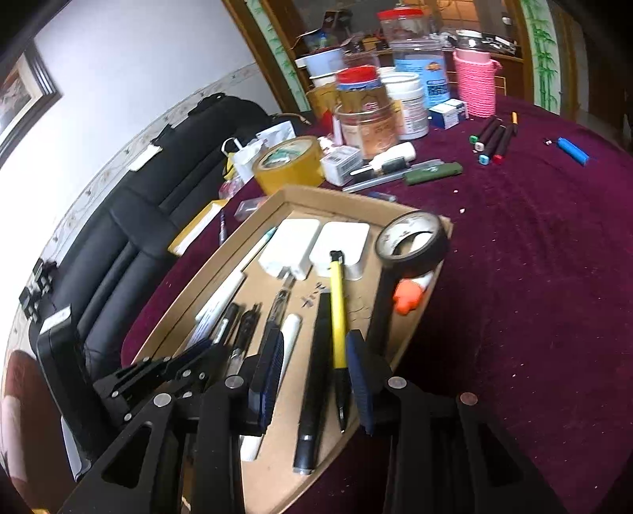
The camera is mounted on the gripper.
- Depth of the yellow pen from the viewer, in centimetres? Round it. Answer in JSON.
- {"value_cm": 18}
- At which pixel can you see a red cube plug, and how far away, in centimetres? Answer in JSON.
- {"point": null, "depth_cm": null}
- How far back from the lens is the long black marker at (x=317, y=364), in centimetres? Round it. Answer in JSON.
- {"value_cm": 17}
